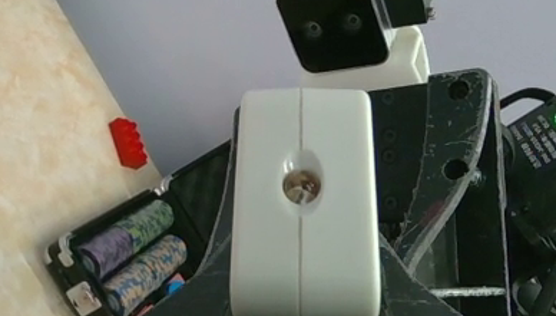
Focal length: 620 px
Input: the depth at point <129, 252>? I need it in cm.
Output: Its depth is about 65 cm.
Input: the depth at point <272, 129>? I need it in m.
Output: Roughly 0.09 m.
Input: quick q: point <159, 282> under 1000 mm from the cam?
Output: yes
